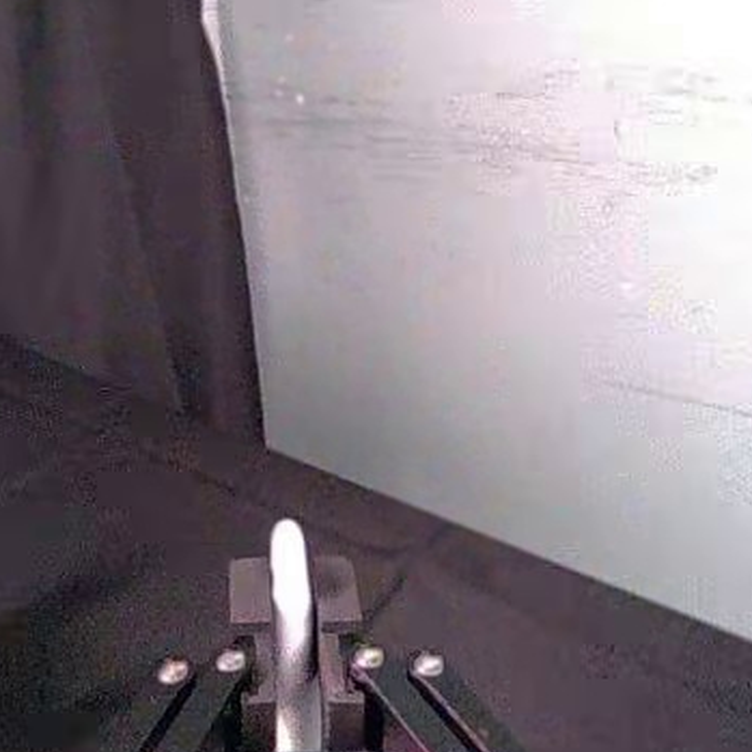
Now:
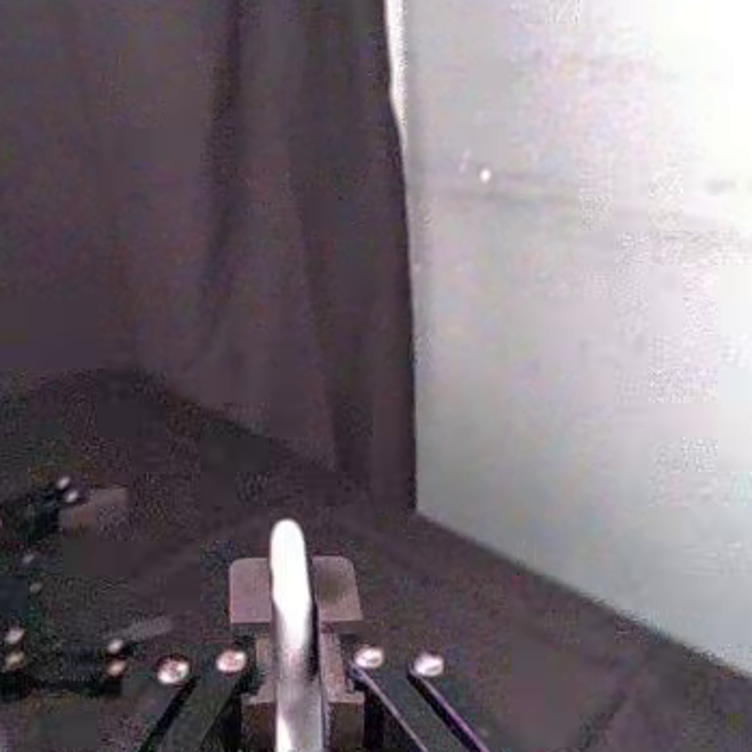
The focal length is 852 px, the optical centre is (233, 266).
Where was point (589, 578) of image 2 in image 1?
[423, 487]
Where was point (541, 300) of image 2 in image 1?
[360, 221]
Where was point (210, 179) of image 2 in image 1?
[22, 118]
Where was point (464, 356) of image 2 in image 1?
[295, 283]
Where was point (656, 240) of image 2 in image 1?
[457, 152]
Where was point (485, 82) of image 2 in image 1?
[293, 5]
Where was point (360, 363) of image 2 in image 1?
[195, 297]
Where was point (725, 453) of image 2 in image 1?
[531, 354]
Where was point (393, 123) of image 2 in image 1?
[208, 53]
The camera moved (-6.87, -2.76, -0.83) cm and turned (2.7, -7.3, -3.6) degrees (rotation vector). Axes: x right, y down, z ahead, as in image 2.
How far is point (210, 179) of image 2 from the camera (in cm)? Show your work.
Match in image 1: (22, 118)
Lens distortion: small
With the camera's turn undone = (22, 118) rotated by (-2.7, 7.3, 3.6) degrees = (143, 153)
Disparity in x = 143 - 210 = -67 px
Pixels from centre = 143 - 233 = -90 px
Depth = (focal length * move right - pixels from centre * move ahead) / disparity = (852 * (-6.87) - (-90) * (-0.83)) / (-67) = (-5853.24 - 74.7) / (-67) = -5927.94 / (-67) = 88.5 cm
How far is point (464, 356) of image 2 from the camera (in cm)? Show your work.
Match in image 1: (295, 283)
Lens distortion: small
With the camera's turn undone = (295, 283) rotated by (-2.7, 7.3, 3.6) degrees = (403, 331)
Disparity in x = 403 - 464 = -61 px
Pixels from centre = 403 - 233 = 170 px
Depth = (focal length * move right - pixels from centre * move ahead) / disparity = (852 * (-6.87) - 170 * (-0.83)) / (-61) = (-5853.24 - (-141.1)) / (-61) = -5712.14 / (-61) = 93.6 cm
